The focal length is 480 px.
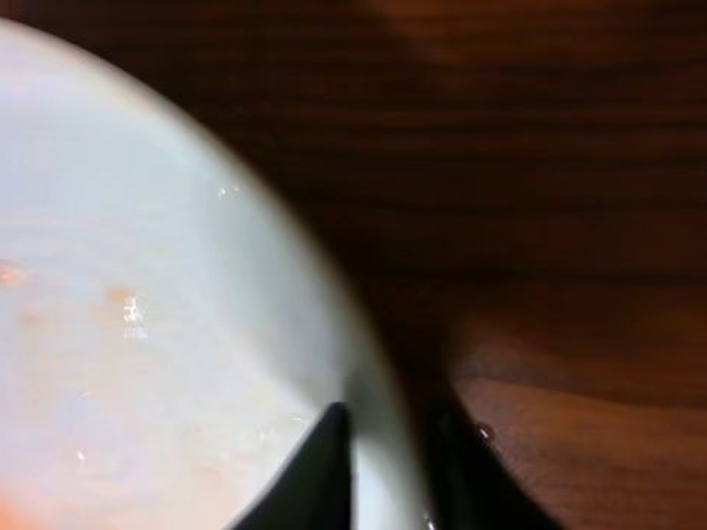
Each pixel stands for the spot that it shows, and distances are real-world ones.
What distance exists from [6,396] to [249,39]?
0.431 ft

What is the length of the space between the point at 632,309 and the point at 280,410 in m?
0.093

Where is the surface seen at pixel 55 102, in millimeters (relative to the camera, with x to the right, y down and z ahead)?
(-81, -44, 133)

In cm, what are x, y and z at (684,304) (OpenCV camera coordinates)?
(7.7, 0.9, 10.6)

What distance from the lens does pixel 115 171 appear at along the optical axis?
0.131 m

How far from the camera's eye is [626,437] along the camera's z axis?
11.3cm

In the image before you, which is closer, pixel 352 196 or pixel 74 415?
pixel 352 196

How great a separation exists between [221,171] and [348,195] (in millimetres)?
34

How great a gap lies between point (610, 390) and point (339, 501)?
7.5 cm

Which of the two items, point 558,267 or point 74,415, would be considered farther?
point 74,415

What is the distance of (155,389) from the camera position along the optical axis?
0.461ft

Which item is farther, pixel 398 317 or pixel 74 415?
pixel 74 415

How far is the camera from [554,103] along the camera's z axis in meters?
0.106

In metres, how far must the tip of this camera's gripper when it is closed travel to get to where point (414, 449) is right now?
0.037

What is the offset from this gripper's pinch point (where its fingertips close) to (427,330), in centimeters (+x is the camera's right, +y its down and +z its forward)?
(1.4, -1.8, 2.6)

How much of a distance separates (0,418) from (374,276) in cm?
13.0

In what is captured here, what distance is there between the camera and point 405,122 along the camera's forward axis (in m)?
0.115

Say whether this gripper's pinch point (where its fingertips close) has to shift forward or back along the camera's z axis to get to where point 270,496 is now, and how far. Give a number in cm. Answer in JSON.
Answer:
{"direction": "back", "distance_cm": 3.3}

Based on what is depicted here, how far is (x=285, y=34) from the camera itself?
119 mm

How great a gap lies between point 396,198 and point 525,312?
0.138 feet

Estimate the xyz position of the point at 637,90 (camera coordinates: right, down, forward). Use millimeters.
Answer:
(63, -39, 102)

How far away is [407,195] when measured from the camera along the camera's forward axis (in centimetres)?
11.7

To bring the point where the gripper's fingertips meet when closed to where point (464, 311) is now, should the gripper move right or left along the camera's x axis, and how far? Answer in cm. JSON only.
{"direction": "right", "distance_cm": 2.3}

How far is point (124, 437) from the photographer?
0.146 meters

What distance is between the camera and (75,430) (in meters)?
0.150
